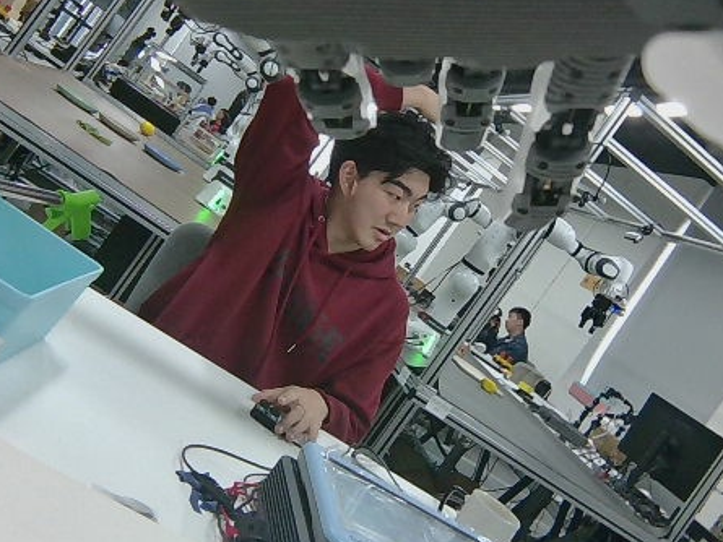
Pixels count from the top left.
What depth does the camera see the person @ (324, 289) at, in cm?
About 140 cm.
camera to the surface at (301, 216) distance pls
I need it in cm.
About 140 cm.
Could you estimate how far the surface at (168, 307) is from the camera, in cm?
About 137 cm.
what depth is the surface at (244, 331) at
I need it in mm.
About 1355 mm.
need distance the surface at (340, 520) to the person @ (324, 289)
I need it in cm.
About 73 cm.
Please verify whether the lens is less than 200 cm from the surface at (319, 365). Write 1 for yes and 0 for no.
1
